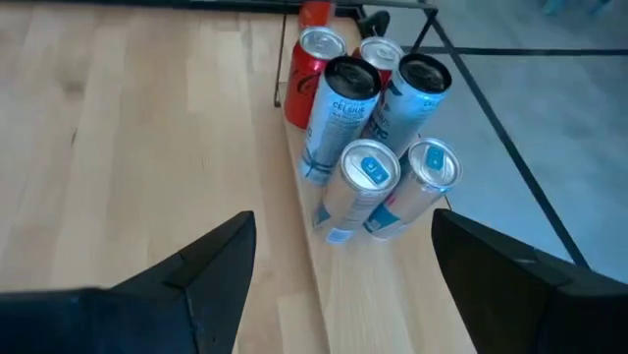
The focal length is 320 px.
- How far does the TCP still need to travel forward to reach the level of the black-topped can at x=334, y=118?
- Still 7.7 inches.
